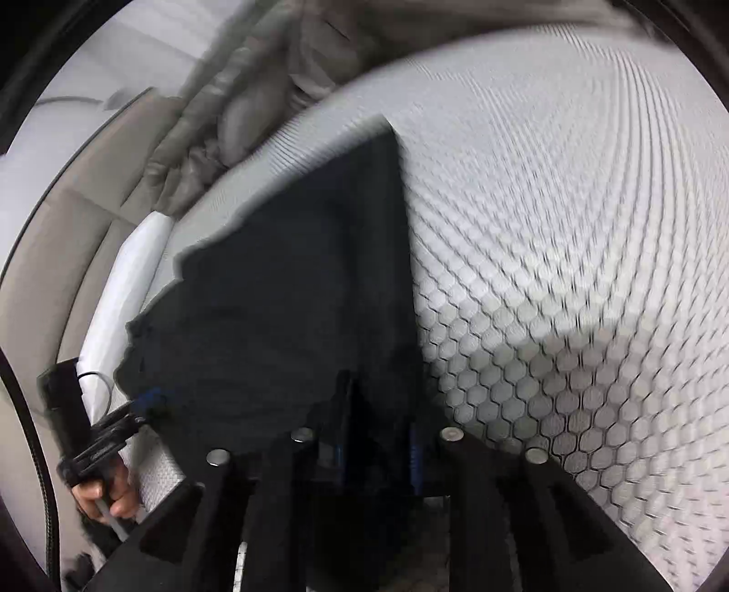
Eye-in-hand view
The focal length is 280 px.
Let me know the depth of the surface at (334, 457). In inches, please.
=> Looking through the camera, the surface at (334, 457) is about 3 in away.
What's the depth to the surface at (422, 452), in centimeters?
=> The distance between the lens and the surface at (422, 452) is 7 cm.
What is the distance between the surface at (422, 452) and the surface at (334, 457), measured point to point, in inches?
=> A string stretched from the surface at (422, 452) to the surface at (334, 457) would measure 1 in.
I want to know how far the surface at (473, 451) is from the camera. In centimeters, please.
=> Measured from the camera, the surface at (473, 451) is 7 cm away.
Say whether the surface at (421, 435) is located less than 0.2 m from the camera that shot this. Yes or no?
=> yes
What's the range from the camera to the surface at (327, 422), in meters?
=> The camera sees the surface at (327, 422) at a depth of 0.08 m.
